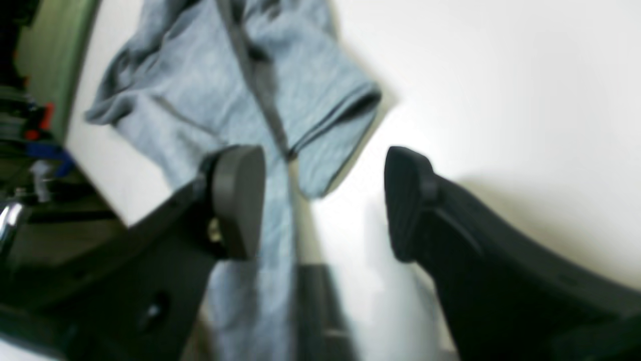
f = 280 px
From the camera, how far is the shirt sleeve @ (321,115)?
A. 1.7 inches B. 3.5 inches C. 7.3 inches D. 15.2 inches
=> C
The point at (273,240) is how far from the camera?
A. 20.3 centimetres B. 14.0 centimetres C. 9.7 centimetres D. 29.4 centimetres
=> A
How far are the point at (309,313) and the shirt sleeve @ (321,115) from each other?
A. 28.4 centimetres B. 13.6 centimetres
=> B
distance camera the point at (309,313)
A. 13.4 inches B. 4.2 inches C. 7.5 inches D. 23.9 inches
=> C
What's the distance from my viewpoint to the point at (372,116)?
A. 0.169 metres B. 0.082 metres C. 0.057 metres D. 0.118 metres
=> A
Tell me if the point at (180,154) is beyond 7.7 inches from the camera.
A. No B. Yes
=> B
